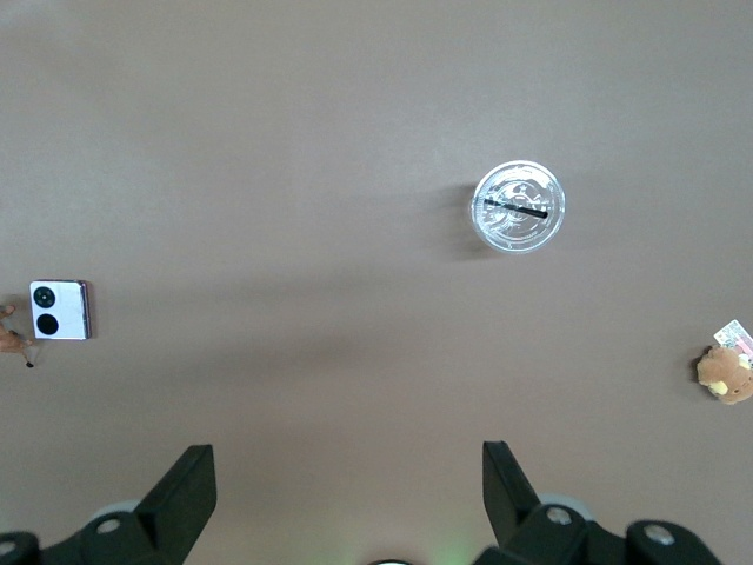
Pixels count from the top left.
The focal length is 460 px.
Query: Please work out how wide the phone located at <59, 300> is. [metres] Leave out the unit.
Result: 0.083
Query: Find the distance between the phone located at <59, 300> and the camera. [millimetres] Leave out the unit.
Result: 651
